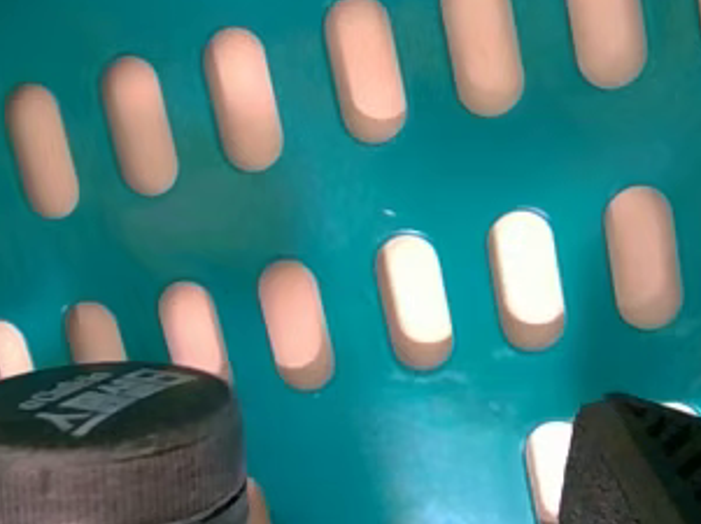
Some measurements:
### What's the camera depth reading for point 448,229 in inches? Leave out the unit.
5.8

### What's the camera depth reading for point 171,110 in inches? Leave out the unit.
5.9

### What's the camera depth reading for point 122,50 in inches? Leave out the unit.
5.9

### What's the camera depth reading for point 636,357 in inches? Leave out the unit.
5.8

### What's the camera depth reading for point 401,71 in inches? Leave out the unit.
5.7

